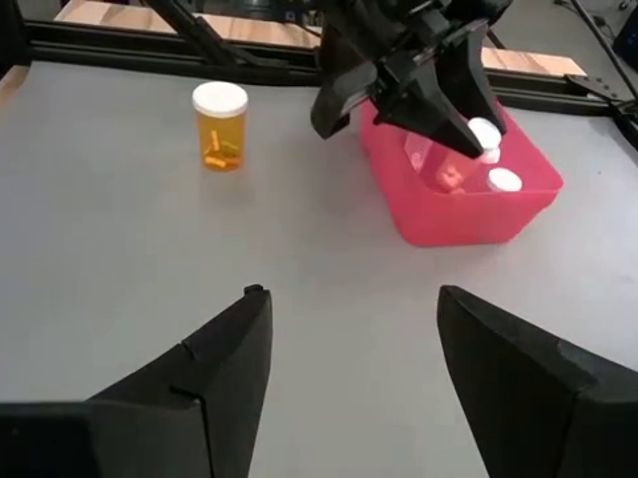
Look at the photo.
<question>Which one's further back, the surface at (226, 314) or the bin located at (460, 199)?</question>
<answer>The bin located at (460, 199)</answer>
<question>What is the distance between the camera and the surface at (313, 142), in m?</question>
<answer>0.438 m</answer>
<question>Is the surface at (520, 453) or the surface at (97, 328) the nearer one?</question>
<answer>The surface at (520, 453)</answer>
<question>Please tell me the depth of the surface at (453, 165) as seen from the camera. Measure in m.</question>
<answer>0.333 m</answer>
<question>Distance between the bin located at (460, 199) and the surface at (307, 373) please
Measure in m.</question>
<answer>0.162 m</answer>
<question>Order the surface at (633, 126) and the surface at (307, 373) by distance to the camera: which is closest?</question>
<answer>The surface at (307, 373)</answer>
